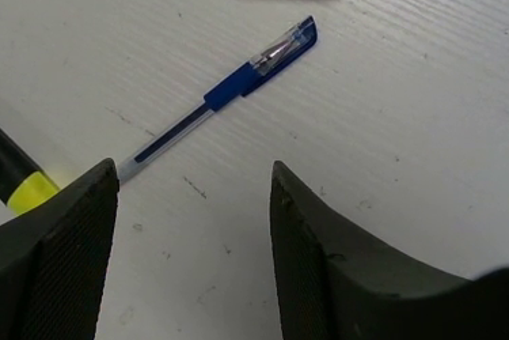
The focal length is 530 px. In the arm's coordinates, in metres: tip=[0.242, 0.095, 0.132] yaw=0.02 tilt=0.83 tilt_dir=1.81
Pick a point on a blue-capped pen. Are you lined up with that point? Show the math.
Blue-capped pen: at (300, 37)
Going straight down, the gripper lands at: (258, 127)
Offset right in the image ≈ 0.021 m
Offset up in the image ≈ 0.044 m
Image right, in the arm's axes = (cos(yaw), sin(yaw)) = (cos(0.02), sin(0.02)) = (1.000, 0.020)
Image up, in the arm's axes = (-sin(yaw), cos(yaw)) = (-0.020, 1.000)
Move = offset right × image right + offset up × image up = 0.021 × (1.000, 0.020) + 0.044 × (-0.020, 1.000) = (0.020, 0.044) m
Target = tip + move = (0.242, 0.095) + (0.020, 0.044) = (0.262, 0.139) m
Length of the move = √(0.020² + 0.044²) = 0.048 m
Lined up (within 0.02 m)? 0.048 ≥ 0.02, so no
